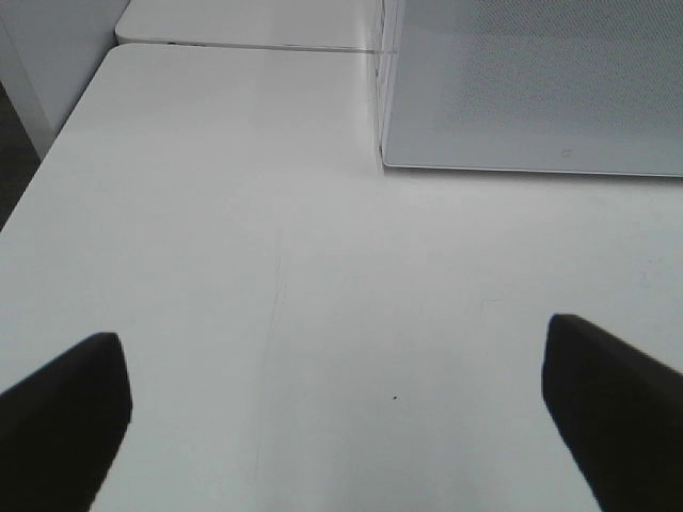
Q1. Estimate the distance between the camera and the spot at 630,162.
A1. Roughly 0.507 m.

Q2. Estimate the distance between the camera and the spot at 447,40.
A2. Roughly 0.411 m.

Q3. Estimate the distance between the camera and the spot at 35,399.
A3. Roughly 0.089 m.

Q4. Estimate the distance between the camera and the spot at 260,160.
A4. Roughly 0.539 m.

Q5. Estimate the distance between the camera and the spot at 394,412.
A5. Roughly 0.372 m.

